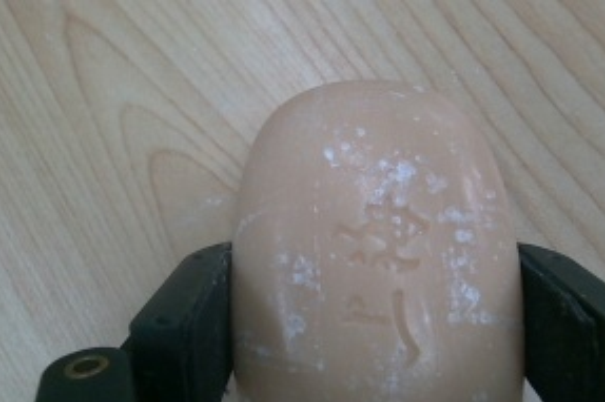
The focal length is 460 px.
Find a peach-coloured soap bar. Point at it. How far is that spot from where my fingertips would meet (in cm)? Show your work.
Where the fingertips would meet: pixel (372, 278), depth ~ 11.2 cm
Peach-coloured soap bar: pixel (378, 327), depth ~ 7.4 cm
Ahead = object depth - fingertip depth = 7.4 - 11.2 = -3.8 cm
Right of the fingertips ~ -0.2 cm
Down from the fingertips ~ 0.6 cm
Distance = sqrt(ahead**2 + right**2 + down**2) = sqrt((-3.8)**2 + (-0.2)**2 + 0.6**2) = 3.9 cm
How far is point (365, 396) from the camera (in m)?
0.072
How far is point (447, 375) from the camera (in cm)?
7.3
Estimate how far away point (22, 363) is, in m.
0.105
